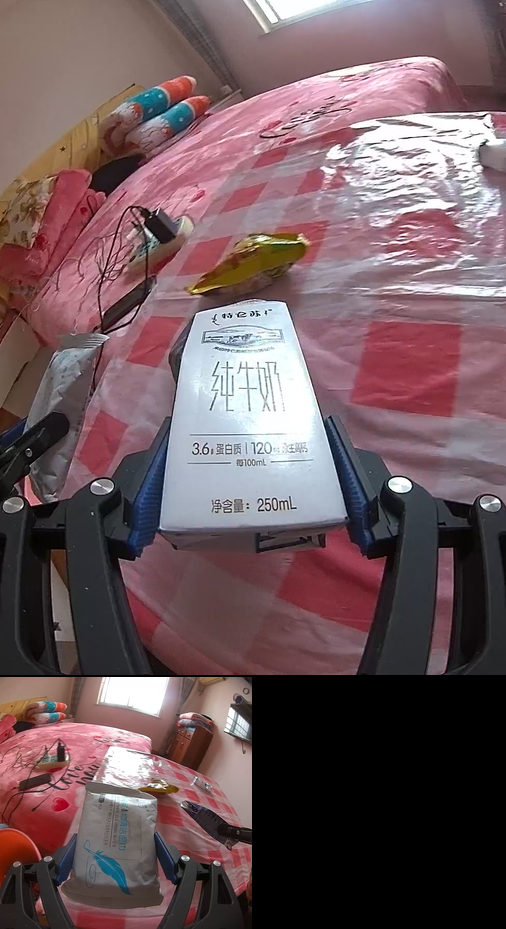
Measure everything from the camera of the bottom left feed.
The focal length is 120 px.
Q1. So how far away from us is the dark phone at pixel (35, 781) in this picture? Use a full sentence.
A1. The dark phone at pixel (35, 781) is at a depth of 34.8 centimetres.

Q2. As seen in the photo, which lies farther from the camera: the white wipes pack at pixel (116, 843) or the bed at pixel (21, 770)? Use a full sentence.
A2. Looking at the white wipes pack at pixel (116, 843) and the bed at pixel (21, 770), the one further back is the bed.

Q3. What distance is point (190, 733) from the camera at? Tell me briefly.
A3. Point (190, 733) sits 130.9 centimetres from the camera.

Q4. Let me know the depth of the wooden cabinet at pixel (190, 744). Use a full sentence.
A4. In this image, the depth of the wooden cabinet at pixel (190, 744) is roughly 132.2 centimetres.

